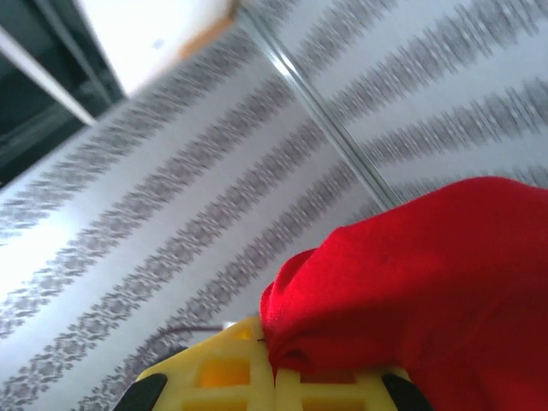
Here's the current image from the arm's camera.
<question>Assess if point [107, 88] is at a larger distance from the camera than point [69, 361].</question>
<answer>yep</answer>
<question>What's the spatial distance between point [341, 147] and point [321, 345]?</question>
<answer>829 mm</answer>
<question>What distance is point [341, 147] from the camera at?</question>
<answer>865 mm</answer>
